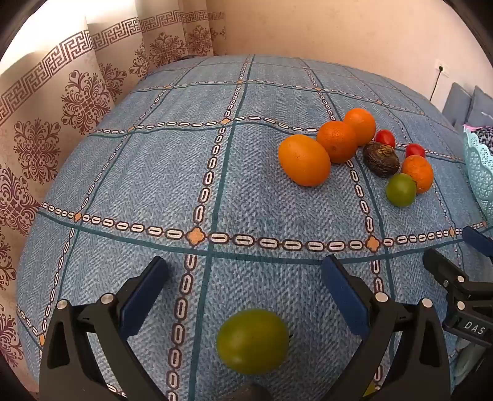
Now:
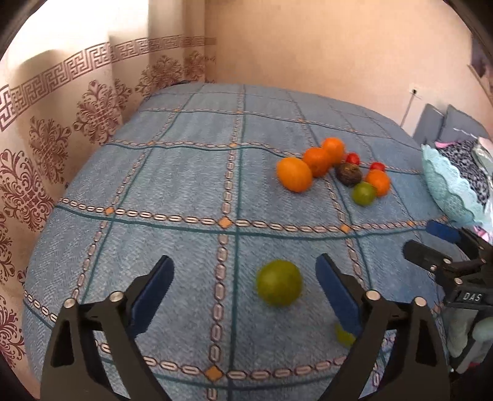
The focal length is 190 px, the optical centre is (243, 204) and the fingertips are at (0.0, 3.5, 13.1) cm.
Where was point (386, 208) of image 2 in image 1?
[426, 209]
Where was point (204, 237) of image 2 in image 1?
[167, 256]
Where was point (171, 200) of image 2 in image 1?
[137, 202]
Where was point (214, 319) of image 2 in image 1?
[170, 365]
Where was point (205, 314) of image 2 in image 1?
[160, 357]
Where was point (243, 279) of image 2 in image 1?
[209, 323]
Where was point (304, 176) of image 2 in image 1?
[317, 162]
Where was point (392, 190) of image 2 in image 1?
[433, 183]
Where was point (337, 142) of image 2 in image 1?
[364, 115]
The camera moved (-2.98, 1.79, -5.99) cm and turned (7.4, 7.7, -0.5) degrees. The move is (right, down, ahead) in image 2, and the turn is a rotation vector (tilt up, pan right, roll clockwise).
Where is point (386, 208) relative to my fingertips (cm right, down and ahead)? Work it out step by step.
In image 1: (426, 209)
Lens distortion: significant, but it mostly cancels in the depth
Without the rotation = (426, 209) rotated by (-7.4, -7.7, 0.5) degrees = (384, 233)
Shift in y = 233 − 208 = 25 px
Pixels from centre = 233 − 204 = 29 px
Depth = (focal length × move down − pixels from centre × move ahead) / shift = (190 × 1.79 − 29 × (-5.99)) / 25 = (340.1 − (-173.71)) / 25 = 513.81 / 25 = 20.6 cm
Right of the camera ≈ 19.4 cm
Down from the camera ≈ 0.5 cm
Offset = (right, down, depth) − fingertips = (19.4, 0.5, 20.6) − (0.0, 3.5, 13.1) = (19.4, -3.0, 7.5) cm
Between the fingers? no
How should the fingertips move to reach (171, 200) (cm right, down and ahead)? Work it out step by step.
In image 1: (137, 202)
Lens distortion: too large to triangulate
Depth by eye ≈ 17.9 cm
Right of the camera ≈ -7.2 cm
Down from the camera ≈ -0.4 cm
Offset = (right, down, depth) − fingertips = (-7.2, -0.4, 17.9) − (0.0, 3.5, 13.1) = (-7.2, -3.9, 4.8) cm
Between the fingers? no
